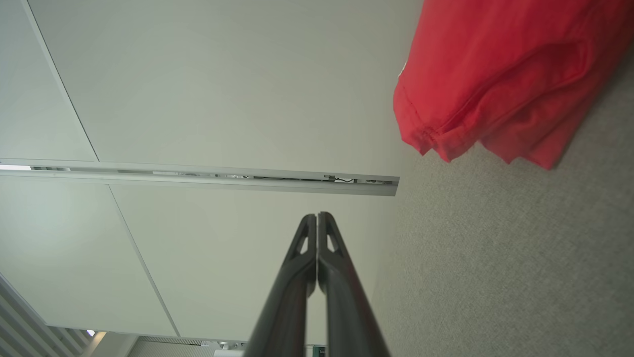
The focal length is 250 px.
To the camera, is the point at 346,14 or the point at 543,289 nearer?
the point at 543,289

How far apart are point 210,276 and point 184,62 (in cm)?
81.8

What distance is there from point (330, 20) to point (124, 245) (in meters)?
1.12

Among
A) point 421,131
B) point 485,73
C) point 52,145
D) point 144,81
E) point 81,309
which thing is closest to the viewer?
point 485,73

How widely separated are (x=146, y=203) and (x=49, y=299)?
877 millimetres

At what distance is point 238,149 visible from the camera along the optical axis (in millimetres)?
774

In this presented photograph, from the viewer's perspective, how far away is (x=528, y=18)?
5.28 inches

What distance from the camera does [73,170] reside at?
844 mm

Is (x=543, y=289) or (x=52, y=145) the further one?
(x=52, y=145)

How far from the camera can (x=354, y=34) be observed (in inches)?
24.86

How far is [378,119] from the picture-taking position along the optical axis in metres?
0.72

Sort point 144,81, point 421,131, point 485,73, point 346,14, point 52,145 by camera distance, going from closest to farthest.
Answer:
point 485,73 → point 421,131 → point 346,14 → point 144,81 → point 52,145

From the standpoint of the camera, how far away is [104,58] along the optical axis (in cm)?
67.3

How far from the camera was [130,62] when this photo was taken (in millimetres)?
676

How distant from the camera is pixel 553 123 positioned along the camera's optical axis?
0.15 m

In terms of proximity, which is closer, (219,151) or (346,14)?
(346,14)

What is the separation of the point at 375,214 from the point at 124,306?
127.0 centimetres

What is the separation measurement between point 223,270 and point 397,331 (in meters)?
0.83

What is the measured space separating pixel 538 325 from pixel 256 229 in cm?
84.4

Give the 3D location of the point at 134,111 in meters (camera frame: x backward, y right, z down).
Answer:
(-0.736, -0.538, -0.196)

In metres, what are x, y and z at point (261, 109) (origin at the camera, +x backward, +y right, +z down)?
(-0.718, -0.158, -0.193)

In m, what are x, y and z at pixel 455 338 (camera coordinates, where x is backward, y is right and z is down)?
(-0.231, 0.136, 0.156)

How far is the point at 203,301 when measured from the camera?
1.11 meters
